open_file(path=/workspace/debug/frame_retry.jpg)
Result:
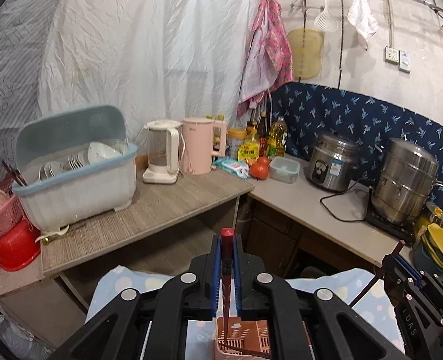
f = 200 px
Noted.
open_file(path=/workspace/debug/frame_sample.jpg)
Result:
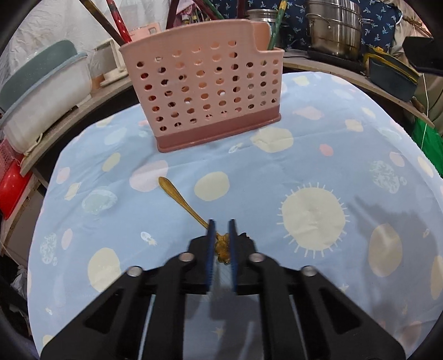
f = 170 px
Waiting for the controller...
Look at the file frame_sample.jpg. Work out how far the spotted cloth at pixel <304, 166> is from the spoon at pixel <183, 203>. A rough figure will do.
0.13 m
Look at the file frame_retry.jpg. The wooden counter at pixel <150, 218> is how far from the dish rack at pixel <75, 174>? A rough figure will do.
0.26 m
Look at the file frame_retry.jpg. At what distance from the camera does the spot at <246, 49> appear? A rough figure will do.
0.99 m
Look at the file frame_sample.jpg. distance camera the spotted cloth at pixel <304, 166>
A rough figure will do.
0.17 m
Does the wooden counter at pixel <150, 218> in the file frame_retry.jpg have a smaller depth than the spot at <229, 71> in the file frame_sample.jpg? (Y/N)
N
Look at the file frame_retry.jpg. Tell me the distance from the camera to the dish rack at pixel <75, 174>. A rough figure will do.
0.39 m
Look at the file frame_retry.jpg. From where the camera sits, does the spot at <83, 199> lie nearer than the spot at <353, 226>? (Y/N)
Y
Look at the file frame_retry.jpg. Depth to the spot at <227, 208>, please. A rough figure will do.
0.90 m
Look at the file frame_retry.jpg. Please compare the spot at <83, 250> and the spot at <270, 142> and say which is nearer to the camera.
the spot at <83, 250>
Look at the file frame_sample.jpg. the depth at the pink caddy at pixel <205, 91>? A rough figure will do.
0.17 m
